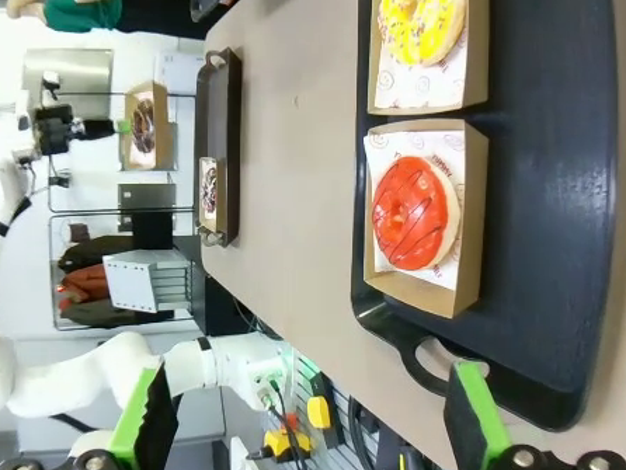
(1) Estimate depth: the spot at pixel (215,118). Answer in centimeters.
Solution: 107.0 cm
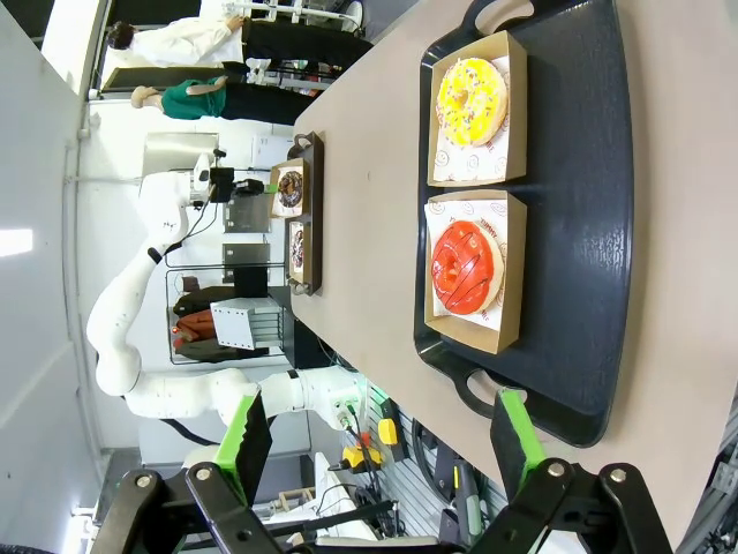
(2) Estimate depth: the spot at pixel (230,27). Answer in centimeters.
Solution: 196.0 cm
